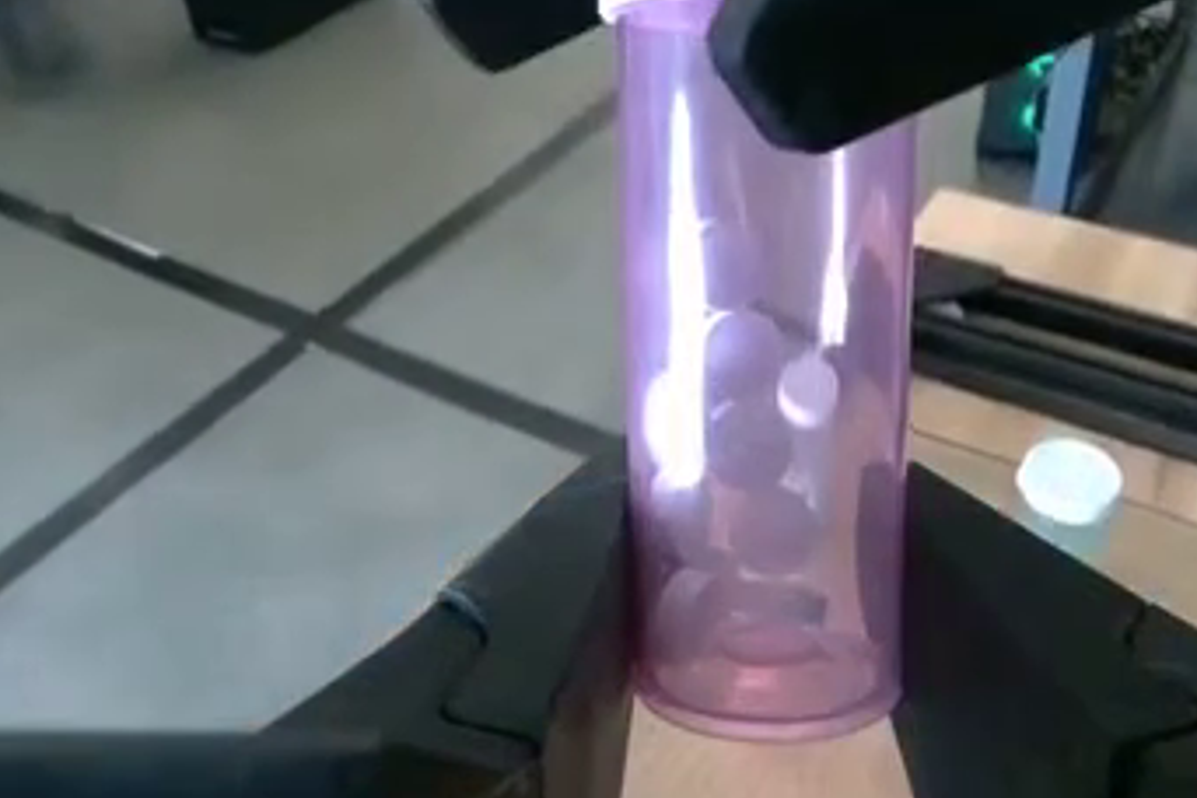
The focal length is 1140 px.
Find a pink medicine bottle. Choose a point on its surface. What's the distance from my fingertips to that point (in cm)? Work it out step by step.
Where the fingertips would meet: at (773, 515), depth ≈ 11.0 cm
Pink medicine bottle: at (761, 344), depth ≈ 8.9 cm
Forward = object depth − fingertip depth = 8.9 − 11.0 = -2.1 cm
Right of the fingertips ≈ -0.3 cm
Down from the fingertips ≈ -1.7 cm
Total distance = √(forward² + right² + down²) = √((-2.1)² + (-0.3)² + (-1.7)²) = 2.7 cm
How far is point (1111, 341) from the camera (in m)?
0.674
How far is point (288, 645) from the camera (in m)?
1.553
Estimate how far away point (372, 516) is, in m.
1.751
